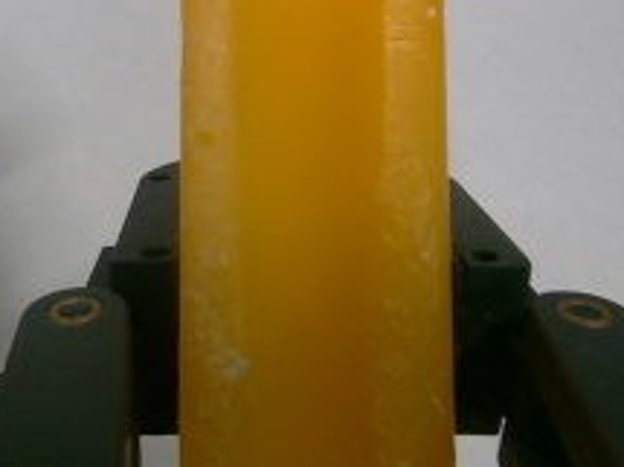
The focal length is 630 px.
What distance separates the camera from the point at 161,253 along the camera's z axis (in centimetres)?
8.6

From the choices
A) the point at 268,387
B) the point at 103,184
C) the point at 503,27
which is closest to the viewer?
the point at 268,387

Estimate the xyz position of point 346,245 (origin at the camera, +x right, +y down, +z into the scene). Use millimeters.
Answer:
(4, 1, 73)

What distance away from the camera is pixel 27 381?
6.3 centimetres

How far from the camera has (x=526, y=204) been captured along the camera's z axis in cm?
24.9

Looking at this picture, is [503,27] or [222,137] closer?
[222,137]

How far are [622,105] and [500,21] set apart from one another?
0.063 metres

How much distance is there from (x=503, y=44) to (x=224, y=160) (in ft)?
0.715

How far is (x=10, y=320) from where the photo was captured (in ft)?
0.589

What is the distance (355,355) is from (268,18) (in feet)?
0.132

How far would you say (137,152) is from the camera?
0.203m

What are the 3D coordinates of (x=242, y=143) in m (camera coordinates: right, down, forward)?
(-0.008, -0.010, 0.073)

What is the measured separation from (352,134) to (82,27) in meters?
0.165

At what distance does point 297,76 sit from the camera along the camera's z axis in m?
0.073

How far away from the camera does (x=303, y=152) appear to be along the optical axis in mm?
73

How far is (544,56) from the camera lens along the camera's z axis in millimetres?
267

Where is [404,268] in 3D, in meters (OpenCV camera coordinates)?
(0.010, 0.004, 0.074)

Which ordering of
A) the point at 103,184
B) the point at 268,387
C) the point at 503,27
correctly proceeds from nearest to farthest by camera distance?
the point at 268,387, the point at 103,184, the point at 503,27

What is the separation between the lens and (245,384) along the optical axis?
0.237 feet

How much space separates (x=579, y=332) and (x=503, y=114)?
19.2 cm

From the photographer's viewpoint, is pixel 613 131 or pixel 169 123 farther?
pixel 613 131

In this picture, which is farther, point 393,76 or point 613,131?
point 613,131

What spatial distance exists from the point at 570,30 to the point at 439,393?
24.3cm
